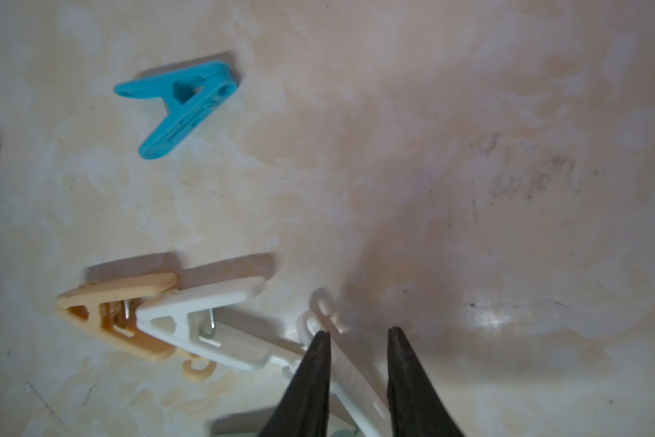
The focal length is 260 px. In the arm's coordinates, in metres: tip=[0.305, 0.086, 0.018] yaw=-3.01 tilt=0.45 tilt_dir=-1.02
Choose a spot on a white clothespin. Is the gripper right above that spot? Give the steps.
White clothespin: pixel (353, 378)
Where the gripper would land: (368, 330)
Offset right in the image ≈ -0.005 m
Offset up in the image ≈ -0.014 m
Image right, in the arm's axes = (cos(yaw), sin(yaw)) = (cos(-3.01), sin(-3.01)) = (-0.991, -0.131)
Image up, in the arm's axes = (-sin(yaw), cos(yaw)) = (0.131, -0.991)
Move = offset right × image right + offset up × image up = -0.005 × (-0.991, -0.131) + (-0.014) × (0.131, -0.991) = (0.003, 0.015) m
New position = tip + move = (0.305, 0.086) + (0.003, 0.015) = (0.308, 0.101) m
Length of the move = √(0.003² + 0.015²) = 0.015 m
Lined up (within 0.02 m)? 0.015 < 0.02, so yes
